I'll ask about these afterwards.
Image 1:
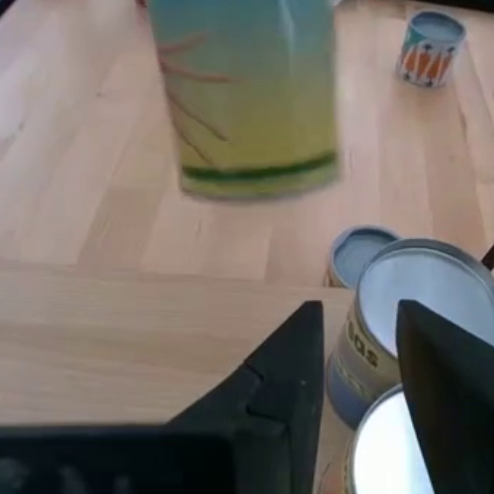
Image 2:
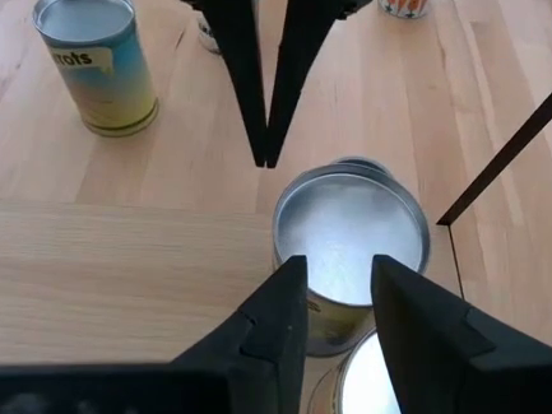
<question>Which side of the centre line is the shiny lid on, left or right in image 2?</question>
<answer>left</answer>
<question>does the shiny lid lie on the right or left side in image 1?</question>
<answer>right</answer>
